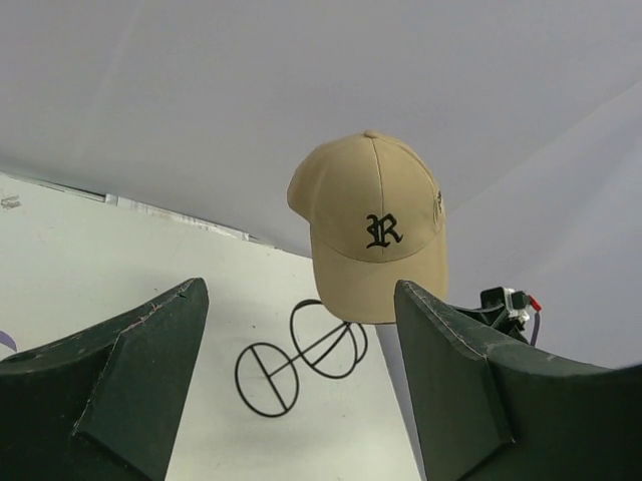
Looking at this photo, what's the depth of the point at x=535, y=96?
75.9 cm
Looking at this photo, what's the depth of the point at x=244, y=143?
73.4 cm
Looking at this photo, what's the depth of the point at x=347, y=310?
47.2 cm
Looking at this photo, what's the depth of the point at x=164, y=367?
10.9 cm
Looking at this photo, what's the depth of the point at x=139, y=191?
78.6 cm
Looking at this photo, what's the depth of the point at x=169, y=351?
11.2 cm
